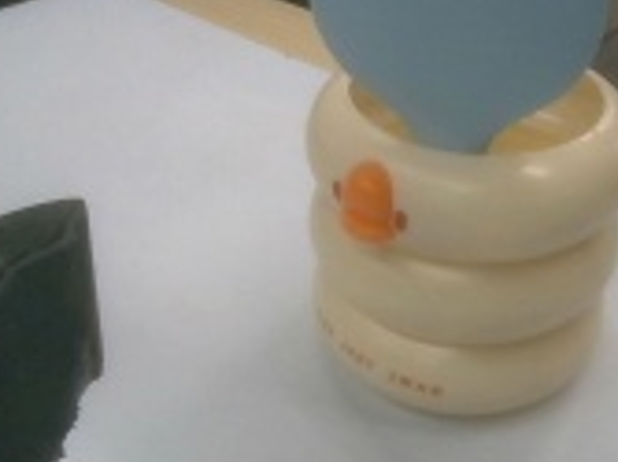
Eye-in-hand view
The estimated depth of the holder near x=471, y=275 from the camera is 8.9 inches.
Taking depth into account, the holder near x=471, y=275 and the spot at pixel x=49, y=256 are 6.3 inches apart.
The depth of the spot at pixel x=260, y=319 is 12.1 inches.
